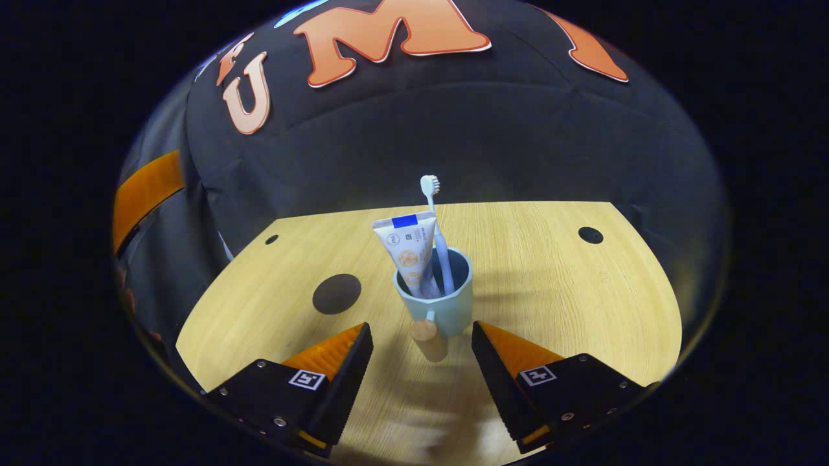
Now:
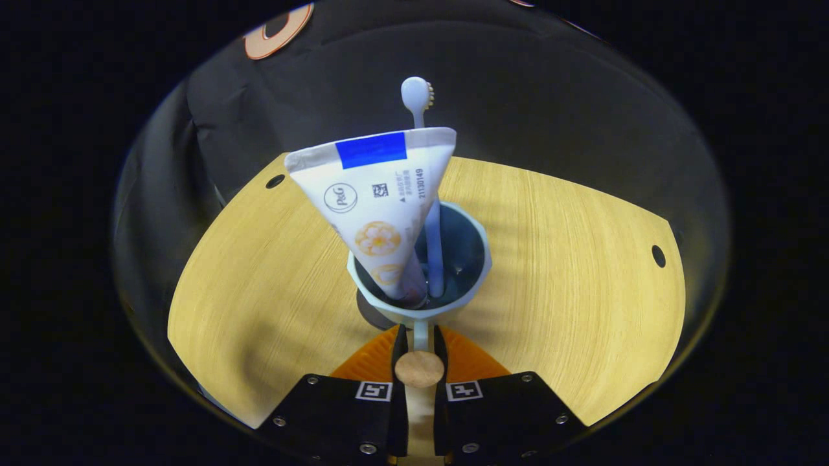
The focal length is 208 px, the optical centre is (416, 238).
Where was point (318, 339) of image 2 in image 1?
hidden
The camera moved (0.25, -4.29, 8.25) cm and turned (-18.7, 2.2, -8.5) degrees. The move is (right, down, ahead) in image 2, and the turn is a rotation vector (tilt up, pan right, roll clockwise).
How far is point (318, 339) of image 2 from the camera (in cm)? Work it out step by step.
In image 1: hidden, so can't triangulate
Estimated depth ≈ 17.4 cm
